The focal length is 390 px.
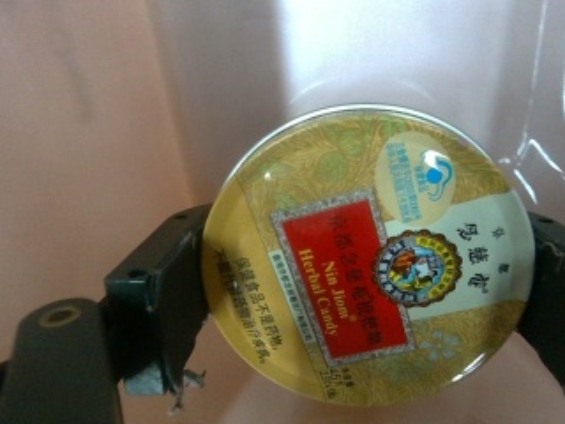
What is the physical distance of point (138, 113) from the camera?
12.6cm

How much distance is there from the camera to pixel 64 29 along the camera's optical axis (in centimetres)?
11.7

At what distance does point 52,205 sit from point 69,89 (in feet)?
0.15

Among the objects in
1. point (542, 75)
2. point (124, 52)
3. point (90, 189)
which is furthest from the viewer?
point (90, 189)

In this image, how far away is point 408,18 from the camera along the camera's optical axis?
0.321 feet

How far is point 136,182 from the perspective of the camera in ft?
0.45

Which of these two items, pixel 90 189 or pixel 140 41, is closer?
pixel 140 41

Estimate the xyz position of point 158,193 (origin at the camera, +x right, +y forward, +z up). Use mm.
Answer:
(-43, 138, 6)

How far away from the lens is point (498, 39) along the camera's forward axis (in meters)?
0.10

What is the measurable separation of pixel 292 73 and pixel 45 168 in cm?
9.4

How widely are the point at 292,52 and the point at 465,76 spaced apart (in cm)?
4.9

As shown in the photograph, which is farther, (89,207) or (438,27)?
(89,207)

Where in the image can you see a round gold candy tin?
(368,257)

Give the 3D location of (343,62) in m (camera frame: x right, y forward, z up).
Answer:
(0.017, 0.107, 0.042)

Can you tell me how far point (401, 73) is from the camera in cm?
10.5

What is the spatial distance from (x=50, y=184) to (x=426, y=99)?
13.1 centimetres

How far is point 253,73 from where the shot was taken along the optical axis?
0.11 m

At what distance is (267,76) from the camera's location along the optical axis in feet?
0.37
